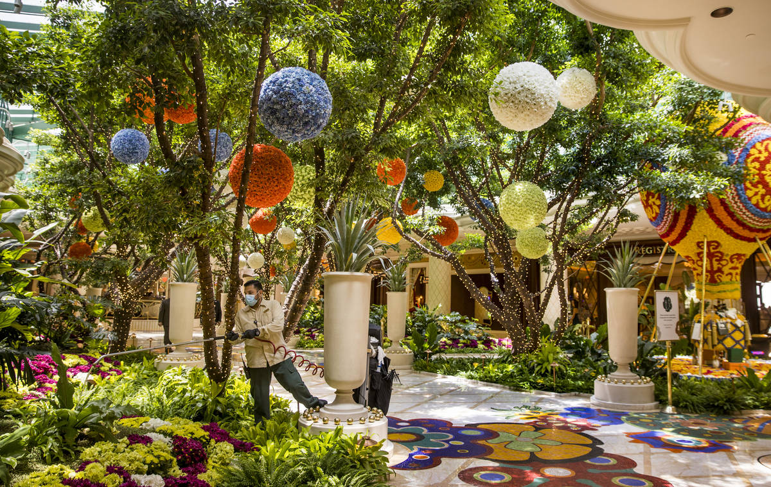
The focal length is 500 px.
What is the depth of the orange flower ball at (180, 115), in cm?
453.1
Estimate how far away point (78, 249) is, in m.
7.973
